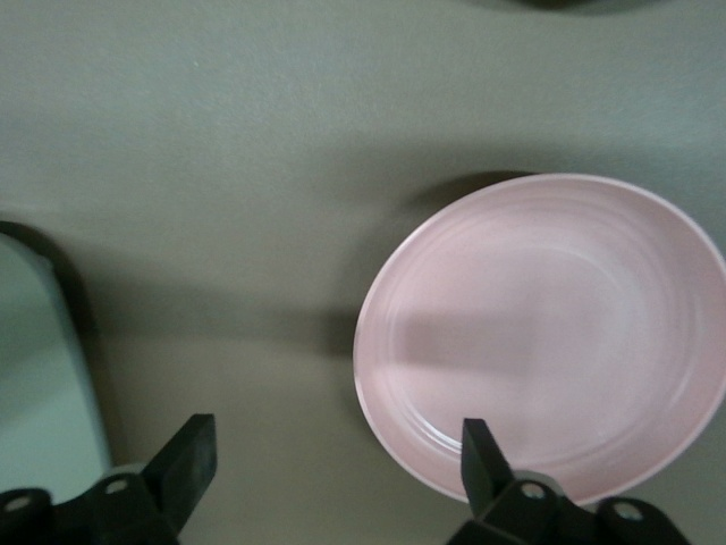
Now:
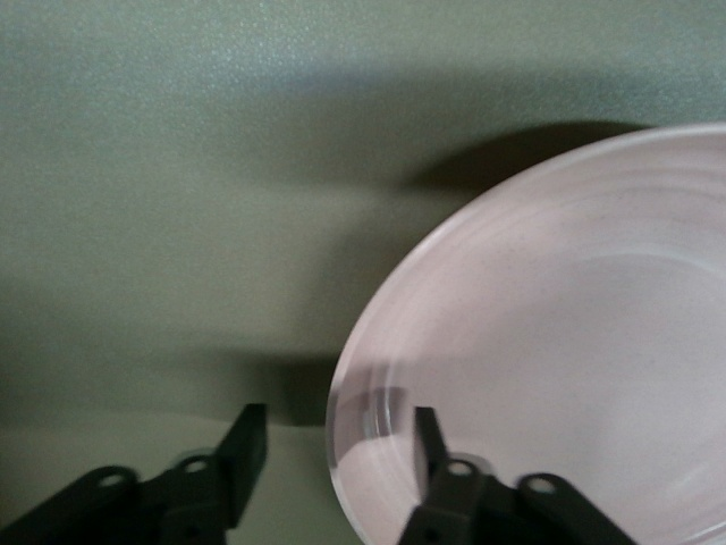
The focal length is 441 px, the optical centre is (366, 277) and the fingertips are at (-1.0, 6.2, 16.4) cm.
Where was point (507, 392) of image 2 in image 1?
[467, 336]
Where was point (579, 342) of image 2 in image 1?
[510, 303]
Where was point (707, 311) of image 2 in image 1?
[587, 284]
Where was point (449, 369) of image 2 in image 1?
[430, 322]
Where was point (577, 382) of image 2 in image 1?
[511, 330]
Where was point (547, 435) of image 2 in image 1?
[494, 367]
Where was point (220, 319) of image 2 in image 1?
[286, 289]
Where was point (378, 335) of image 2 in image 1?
[384, 296]
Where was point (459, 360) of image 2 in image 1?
[436, 316]
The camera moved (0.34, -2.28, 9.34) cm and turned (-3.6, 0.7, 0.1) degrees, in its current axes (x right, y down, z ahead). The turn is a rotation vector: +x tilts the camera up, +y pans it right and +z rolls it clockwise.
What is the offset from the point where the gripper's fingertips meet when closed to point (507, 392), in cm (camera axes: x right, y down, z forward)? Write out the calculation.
Same point in image 1: (467, 336)
Lens distortion: small
Without the rotation = (467, 336) rotated by (3.6, -0.7, -0.1) degrees = (461, 308)
Shift in y = 308 - 392 = -84 px
Pixels from centre = 308 - 277 = 31 px
Depth = (focal length · move down - pixels from centre · move ahead) / shift = (441 · (-2.28) - 31 · 9.34) / (-84) = (-1005.48 - 289.54) / (-84) = -1295.02 / (-84) = 15.4 cm
Right of the camera = (x - centre x) · depth / focal length = (507 - 366) · 15.4 / 441 = 4.9 cm
Down from the camera = (y - centre y) · depth / focal length = (392 - 277) · 15.4 / 441 = 4.0 cm
Offset = (right, down, depth) - fingertips = (4.9, 4.0, 15.4) - (-1.0, 6.2, 16.4) = (5.9, -2.2, -1.0) cm
Between the fingers? no
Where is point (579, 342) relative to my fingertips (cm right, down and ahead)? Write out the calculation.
Same point in image 1: (510, 303)
Lens distortion: small
Without the rotation = (510, 303) rotated by (3.6, -0.7, -0.1) degrees = (504, 275)
Shift in x = 504 - 579 = -75 px
Pixels from centre = 504 - 366 = 138 px
Depth = (focal length · move right - pixels from centre · move ahead) / shift = (441 · 0.34 - 138 · 9.34) / (-75) = (149.94 - 1288.92) / (-75) = -1138.98 / (-75) = 15.2 cm
Right of the camera = (x - centre x) · depth / focal length = (579 - 366) · 15.2 / 441 = 7.3 cm
Down from the camera = (y - centre y) · depth / focal length = (342 - 277) · 15.2 / 441 = 2.2 cm
Offset = (right, down, depth) - fingertips = (7.3, 2.2, 15.2) - (-1.0, 6.2, 16.4) = (8.3, -4.0, -1.2) cm
Between the fingers? no
